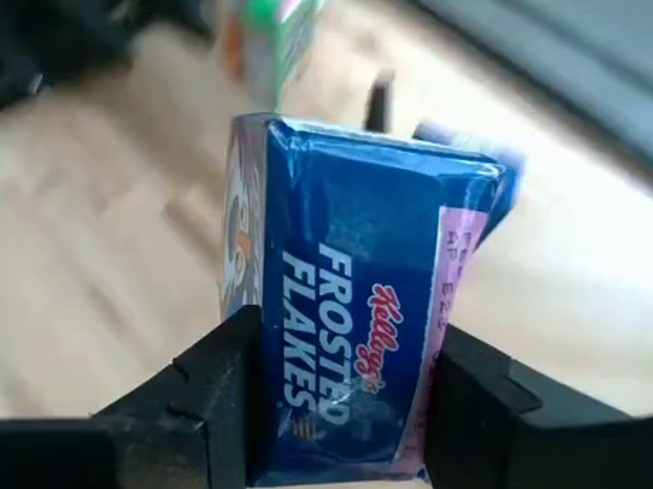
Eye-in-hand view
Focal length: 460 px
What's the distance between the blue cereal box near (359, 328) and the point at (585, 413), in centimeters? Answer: 3.4 centimeters
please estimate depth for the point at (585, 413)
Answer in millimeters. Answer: 63 millimeters
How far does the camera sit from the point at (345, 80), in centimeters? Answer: 54.5 centimeters
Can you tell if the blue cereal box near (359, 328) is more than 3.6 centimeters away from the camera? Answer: yes
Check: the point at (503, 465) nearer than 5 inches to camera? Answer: yes
